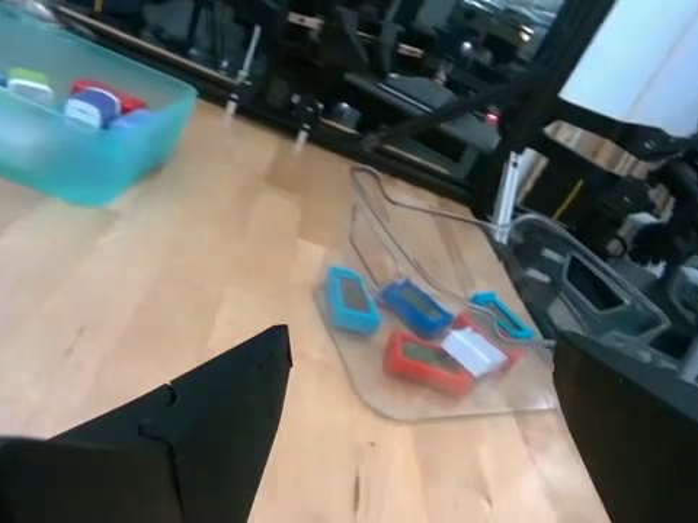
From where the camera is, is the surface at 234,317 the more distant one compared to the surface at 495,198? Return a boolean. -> False
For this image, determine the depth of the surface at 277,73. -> 66.9cm.
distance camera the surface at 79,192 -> 35.9cm.
